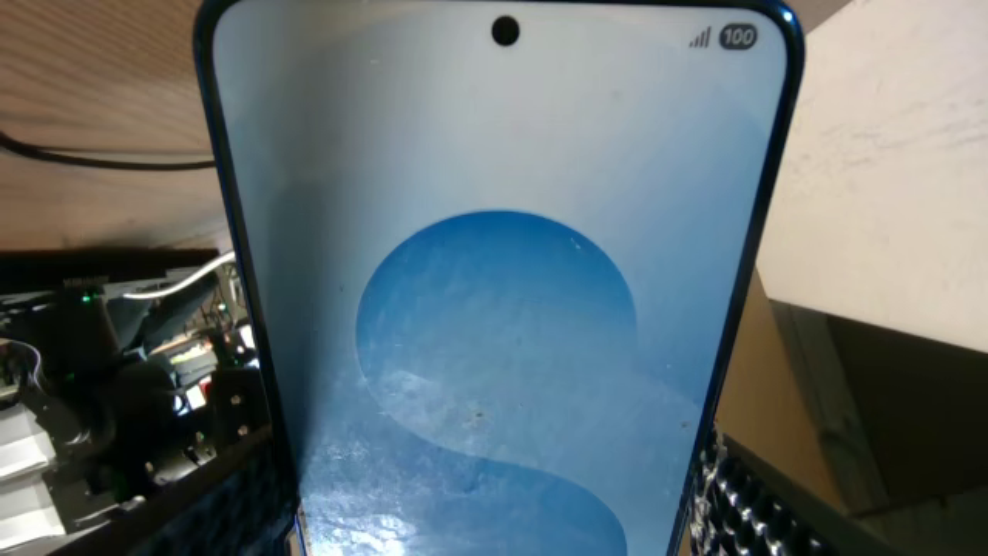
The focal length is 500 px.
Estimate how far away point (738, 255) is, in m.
0.075
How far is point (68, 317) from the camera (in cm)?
40.4
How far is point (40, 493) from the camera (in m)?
0.375
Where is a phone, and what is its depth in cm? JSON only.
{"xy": [499, 159], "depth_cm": 6.9}
